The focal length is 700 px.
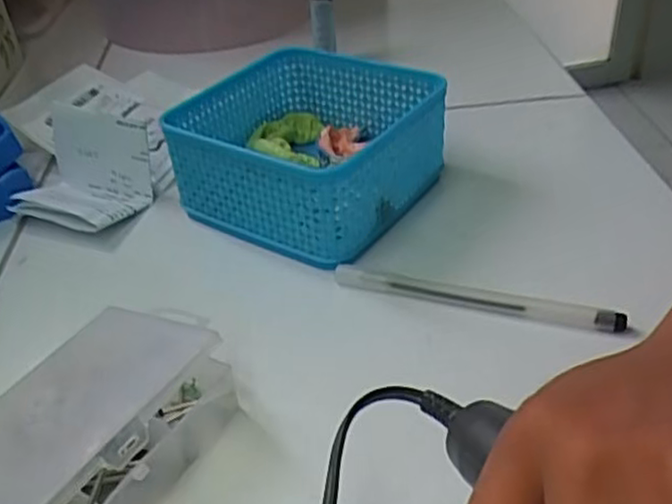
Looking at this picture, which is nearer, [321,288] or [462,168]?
[321,288]

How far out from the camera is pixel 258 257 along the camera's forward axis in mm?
403

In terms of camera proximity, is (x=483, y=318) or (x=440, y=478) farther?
(x=483, y=318)

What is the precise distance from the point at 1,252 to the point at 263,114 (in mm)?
187

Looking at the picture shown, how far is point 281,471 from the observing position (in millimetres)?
287

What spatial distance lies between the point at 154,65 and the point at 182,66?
27 millimetres

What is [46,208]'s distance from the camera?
16.50 inches

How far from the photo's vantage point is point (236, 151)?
367mm

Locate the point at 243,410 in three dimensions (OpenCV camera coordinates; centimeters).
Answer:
(-4.1, 7.0, 30.8)

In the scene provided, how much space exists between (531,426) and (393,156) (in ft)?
0.777

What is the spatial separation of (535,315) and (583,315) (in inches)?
0.85

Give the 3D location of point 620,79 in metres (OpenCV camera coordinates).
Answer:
(0.868, -0.527, 2.155)

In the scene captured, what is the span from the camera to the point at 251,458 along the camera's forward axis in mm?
291

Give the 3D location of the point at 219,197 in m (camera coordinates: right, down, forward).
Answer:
(-0.067, -0.031, 0.399)

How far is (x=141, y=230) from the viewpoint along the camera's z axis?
43.3 centimetres

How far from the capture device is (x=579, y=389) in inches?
6.80

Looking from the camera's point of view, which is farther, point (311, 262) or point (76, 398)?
point (311, 262)

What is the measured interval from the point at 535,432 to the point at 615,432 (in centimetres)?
1.8

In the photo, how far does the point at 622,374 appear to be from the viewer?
0.595 ft

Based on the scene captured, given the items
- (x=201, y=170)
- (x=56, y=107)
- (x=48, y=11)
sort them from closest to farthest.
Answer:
(x=201, y=170)
(x=56, y=107)
(x=48, y=11)

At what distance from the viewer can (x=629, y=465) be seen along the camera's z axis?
0.469ft

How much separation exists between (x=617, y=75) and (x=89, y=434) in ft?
7.228

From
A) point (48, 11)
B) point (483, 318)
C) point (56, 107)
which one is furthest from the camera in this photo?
point (48, 11)
